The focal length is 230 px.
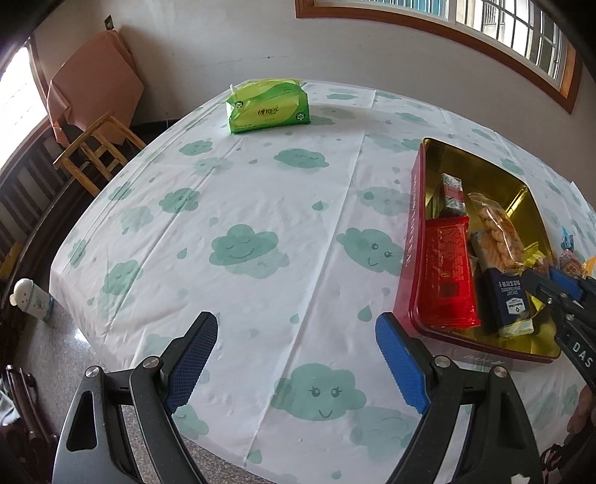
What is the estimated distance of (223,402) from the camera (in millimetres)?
140

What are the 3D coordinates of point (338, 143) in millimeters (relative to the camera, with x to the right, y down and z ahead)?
(60, -157, 298)

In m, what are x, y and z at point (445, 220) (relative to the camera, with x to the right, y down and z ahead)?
(0.138, -0.030, 0.180)

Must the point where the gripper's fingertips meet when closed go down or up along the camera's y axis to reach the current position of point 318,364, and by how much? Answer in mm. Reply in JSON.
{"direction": "down", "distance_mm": 47}

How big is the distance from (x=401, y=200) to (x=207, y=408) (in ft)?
0.902

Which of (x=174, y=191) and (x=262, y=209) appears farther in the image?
(x=174, y=191)

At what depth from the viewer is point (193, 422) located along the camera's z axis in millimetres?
130

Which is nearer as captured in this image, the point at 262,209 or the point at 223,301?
the point at 223,301

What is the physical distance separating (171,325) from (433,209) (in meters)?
0.284

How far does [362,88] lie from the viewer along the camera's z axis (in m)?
0.444

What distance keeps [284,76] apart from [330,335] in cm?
137.6

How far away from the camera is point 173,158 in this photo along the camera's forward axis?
1.046ft

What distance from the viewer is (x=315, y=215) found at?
229 mm

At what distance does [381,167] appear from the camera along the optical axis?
0.872 ft

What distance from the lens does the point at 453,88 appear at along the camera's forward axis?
691 millimetres

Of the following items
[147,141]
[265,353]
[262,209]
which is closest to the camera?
[265,353]

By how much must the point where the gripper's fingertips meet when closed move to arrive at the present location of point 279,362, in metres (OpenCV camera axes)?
(-0.012, 0.046, 0.026)

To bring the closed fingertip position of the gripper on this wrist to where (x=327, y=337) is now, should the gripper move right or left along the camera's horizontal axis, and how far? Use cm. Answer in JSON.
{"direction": "right", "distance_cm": 2.4}

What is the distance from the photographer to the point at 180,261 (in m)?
0.210

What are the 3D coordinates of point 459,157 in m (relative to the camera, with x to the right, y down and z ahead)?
(0.207, -0.121, 0.219)

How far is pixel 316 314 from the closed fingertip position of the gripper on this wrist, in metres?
0.049

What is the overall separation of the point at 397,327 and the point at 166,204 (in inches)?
11.24

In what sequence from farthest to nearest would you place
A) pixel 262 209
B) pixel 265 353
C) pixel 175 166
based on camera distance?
pixel 175 166, pixel 262 209, pixel 265 353

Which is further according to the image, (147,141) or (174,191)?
(147,141)

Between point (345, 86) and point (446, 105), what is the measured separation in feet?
2.539

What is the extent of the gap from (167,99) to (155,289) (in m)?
2.027

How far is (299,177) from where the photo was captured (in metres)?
0.261
